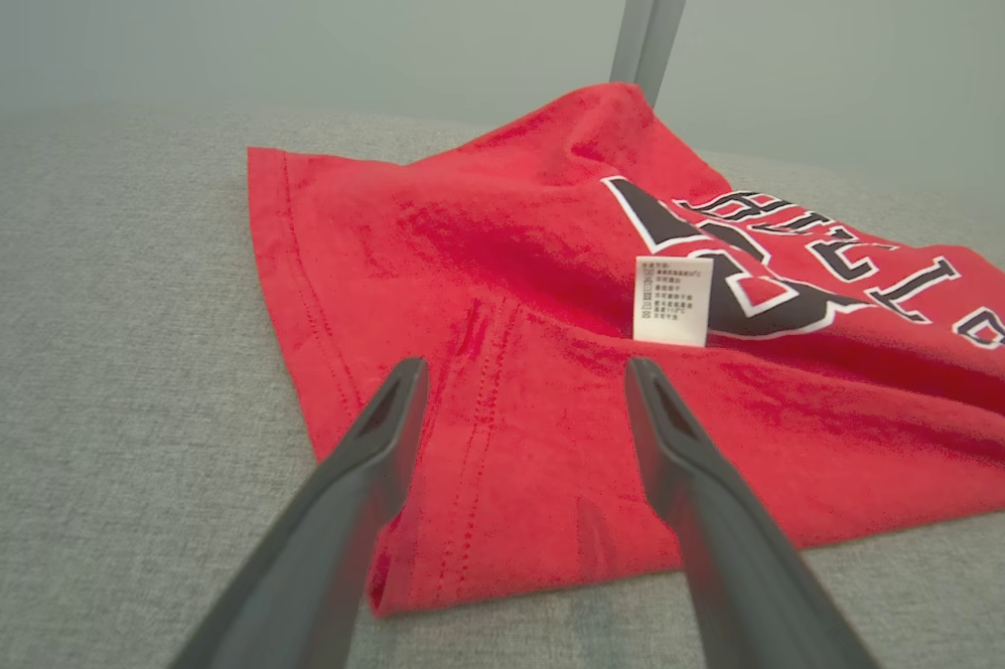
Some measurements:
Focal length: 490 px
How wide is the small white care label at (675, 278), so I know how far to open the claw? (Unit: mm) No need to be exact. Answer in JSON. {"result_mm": 25}
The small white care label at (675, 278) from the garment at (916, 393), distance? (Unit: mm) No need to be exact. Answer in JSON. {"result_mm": 94}
